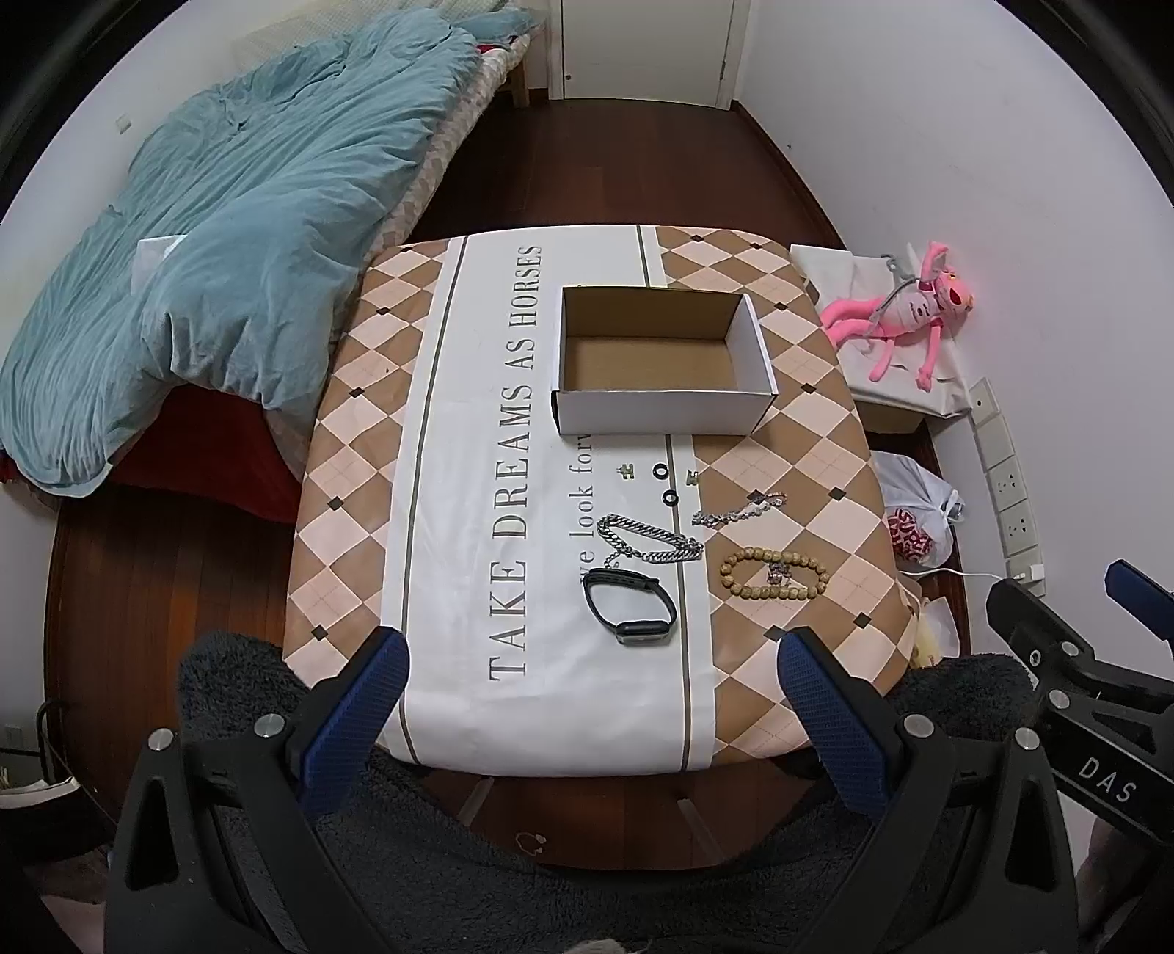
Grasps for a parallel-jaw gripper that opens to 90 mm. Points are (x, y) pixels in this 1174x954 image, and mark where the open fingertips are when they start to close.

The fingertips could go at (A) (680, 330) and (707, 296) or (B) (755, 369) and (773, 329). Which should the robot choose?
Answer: A

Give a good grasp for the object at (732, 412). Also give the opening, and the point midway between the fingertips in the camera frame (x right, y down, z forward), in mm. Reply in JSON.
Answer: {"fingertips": [[640, 388], [651, 437]], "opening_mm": 48, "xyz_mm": [45, -71, 362]}

